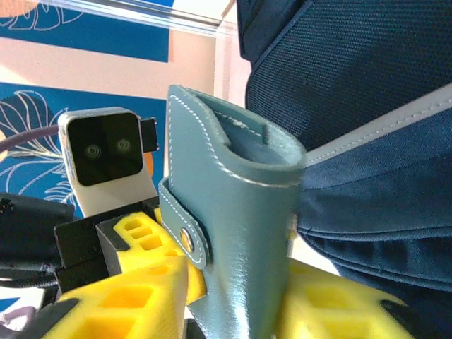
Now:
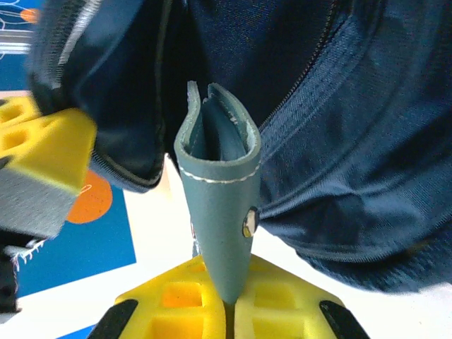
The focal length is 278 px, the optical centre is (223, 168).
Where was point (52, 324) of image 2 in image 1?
hidden
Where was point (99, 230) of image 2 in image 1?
hidden
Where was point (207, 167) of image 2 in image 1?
moved
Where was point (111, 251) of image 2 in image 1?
hidden
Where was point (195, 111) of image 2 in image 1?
moved
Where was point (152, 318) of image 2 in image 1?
on the gripper
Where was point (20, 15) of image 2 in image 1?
out of view
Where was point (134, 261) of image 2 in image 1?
hidden
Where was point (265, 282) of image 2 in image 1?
on the gripper
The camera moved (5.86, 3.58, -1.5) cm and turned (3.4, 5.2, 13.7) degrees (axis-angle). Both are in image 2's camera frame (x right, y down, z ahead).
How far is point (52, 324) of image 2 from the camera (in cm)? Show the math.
In image 1: hidden, so can't triangulate
Depth by eye: about 68.0 cm
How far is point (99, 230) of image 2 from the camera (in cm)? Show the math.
In image 1: hidden, so can't triangulate
Depth by eye: about 75.4 cm
